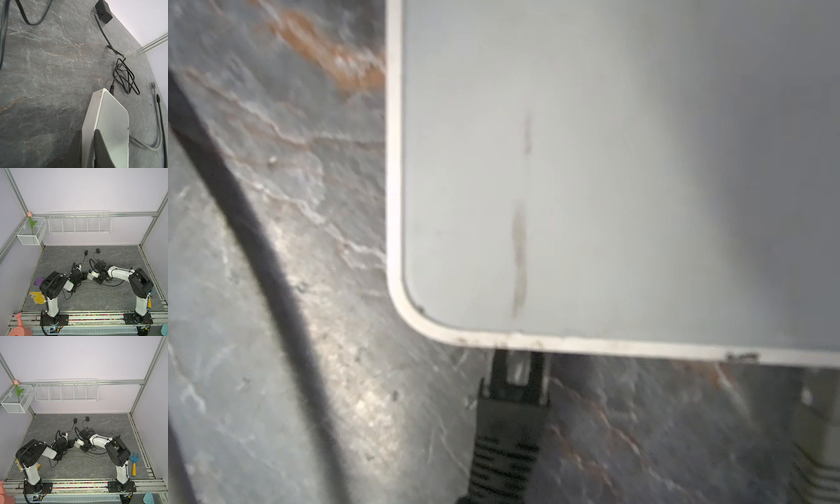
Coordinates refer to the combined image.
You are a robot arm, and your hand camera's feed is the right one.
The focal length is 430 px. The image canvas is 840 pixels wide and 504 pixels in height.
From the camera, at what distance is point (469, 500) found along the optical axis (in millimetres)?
84

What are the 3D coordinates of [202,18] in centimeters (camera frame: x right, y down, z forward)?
(-6.1, -4.4, 8.5)

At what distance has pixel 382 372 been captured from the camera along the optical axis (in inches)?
3.62

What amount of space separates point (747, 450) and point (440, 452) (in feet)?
0.217

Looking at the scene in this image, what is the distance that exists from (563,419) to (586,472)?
13mm

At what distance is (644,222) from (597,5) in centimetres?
3.3

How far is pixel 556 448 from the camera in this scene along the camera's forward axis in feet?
0.304

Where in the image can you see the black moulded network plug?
(508, 439)

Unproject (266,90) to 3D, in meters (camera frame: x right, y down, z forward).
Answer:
(-0.049, -0.031, 0.086)

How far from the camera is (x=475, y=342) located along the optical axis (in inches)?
2.92

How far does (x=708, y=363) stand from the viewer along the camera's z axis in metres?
0.090

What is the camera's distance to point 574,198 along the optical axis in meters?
0.073

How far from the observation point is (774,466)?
0.301ft

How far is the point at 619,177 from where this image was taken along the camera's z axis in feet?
0.239

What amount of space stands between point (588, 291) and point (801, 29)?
5.2cm

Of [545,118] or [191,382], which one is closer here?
[545,118]
